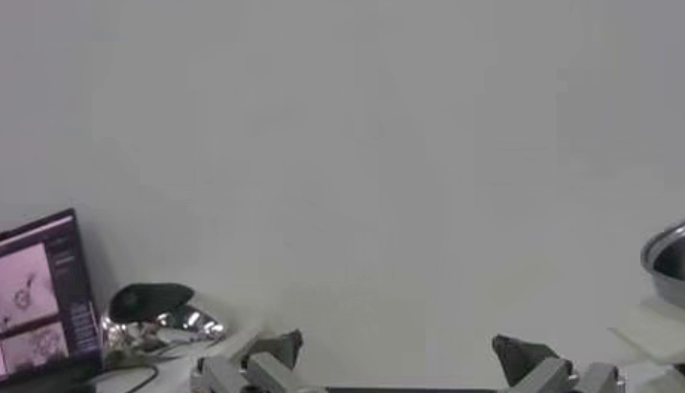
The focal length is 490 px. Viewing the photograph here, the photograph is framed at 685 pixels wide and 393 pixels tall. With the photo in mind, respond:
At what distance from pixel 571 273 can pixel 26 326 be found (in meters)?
0.80

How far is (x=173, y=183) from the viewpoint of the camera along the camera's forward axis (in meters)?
0.72

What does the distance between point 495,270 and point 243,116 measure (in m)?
0.40

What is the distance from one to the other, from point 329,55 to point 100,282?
0.48 meters

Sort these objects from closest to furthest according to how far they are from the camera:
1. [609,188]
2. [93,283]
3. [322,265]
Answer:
[609,188] → [322,265] → [93,283]

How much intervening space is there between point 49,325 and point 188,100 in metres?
0.40

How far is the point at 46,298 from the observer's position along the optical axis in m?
0.76

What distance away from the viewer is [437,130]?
64.3 cm

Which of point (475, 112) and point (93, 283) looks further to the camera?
point (93, 283)

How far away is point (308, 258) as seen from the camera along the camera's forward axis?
69.0 centimetres

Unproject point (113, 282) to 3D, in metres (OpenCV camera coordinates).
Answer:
(-0.342, 0.129, 0.756)

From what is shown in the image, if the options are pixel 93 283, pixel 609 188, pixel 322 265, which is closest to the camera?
pixel 609 188

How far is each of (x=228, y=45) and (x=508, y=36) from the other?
374mm

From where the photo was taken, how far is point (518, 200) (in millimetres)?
627

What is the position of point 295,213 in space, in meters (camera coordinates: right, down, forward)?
(-0.064, 0.024, 0.690)

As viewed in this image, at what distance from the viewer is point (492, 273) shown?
641 mm

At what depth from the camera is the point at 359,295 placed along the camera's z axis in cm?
68.0

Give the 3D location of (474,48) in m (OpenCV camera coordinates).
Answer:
(0.170, -0.190, 0.627)

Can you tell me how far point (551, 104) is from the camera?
2.005 ft

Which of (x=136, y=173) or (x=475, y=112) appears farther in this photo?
(x=136, y=173)

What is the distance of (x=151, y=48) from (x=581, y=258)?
0.66 meters

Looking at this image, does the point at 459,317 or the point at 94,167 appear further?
the point at 94,167

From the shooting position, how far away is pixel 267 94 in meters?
0.69
